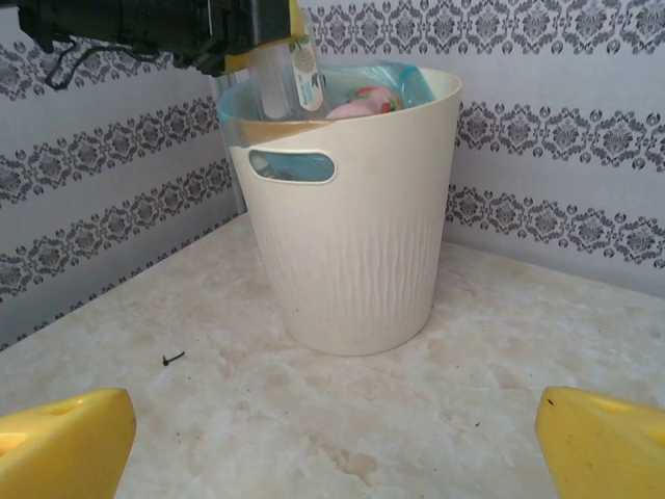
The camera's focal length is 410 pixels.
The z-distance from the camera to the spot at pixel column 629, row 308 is 54.3 centimetres.
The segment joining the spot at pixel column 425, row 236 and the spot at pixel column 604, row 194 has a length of 29.3 centimetres.
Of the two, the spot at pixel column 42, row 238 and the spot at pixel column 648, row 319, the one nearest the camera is the spot at pixel column 648, row 319.
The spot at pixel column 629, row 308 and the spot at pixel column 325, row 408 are 42.7 centimetres apart.
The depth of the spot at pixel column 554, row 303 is 56.3 centimetres.
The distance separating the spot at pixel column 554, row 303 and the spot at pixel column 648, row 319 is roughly 11.0 centimetres.
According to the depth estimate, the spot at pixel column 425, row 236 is 44.8 centimetres from the camera.
